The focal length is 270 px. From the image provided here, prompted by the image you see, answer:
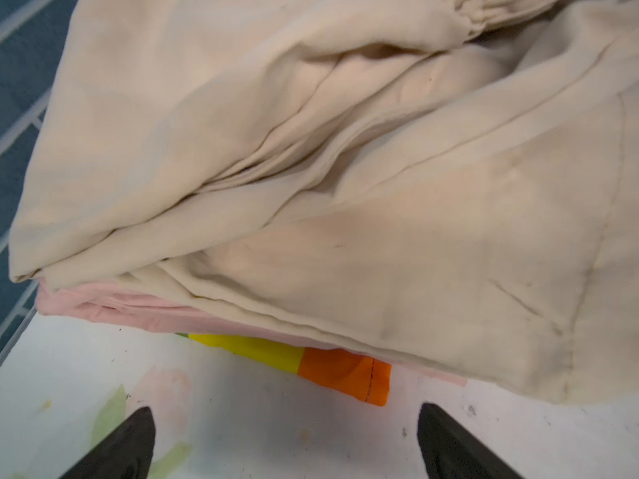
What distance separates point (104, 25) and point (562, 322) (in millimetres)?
260

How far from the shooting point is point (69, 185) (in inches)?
5.01

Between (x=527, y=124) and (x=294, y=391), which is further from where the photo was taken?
(x=294, y=391)

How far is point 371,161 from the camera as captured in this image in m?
0.108

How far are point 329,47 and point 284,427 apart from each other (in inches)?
6.63

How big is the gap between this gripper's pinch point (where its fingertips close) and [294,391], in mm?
60

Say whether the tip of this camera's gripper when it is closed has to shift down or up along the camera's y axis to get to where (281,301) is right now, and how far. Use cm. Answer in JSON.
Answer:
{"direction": "up", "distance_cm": 3.0}

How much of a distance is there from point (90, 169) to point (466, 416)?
0.232 m

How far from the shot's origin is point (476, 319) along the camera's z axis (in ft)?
0.370

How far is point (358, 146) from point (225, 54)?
0.280ft

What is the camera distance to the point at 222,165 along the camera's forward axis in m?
0.112

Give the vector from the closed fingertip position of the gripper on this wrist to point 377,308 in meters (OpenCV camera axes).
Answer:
(0.037, -0.029, 0.030)

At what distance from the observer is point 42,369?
0.468 ft

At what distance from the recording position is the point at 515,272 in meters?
0.113

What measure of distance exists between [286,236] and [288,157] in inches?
1.26

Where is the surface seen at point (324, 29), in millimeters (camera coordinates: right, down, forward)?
(1, -75, 111)

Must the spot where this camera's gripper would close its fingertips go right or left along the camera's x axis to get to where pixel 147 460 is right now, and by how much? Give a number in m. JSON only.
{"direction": "left", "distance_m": 0.042}

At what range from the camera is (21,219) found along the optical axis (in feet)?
0.403

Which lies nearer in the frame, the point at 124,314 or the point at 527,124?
the point at 527,124

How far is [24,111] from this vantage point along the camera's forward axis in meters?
0.192

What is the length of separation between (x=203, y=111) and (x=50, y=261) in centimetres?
10.2

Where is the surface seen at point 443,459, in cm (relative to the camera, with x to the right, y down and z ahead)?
(3.6, 6.0, 7.9)

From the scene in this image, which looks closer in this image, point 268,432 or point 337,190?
point 337,190

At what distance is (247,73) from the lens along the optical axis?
0.107m

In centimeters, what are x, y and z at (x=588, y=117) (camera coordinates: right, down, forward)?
(9.4, -4.0, 11.3)
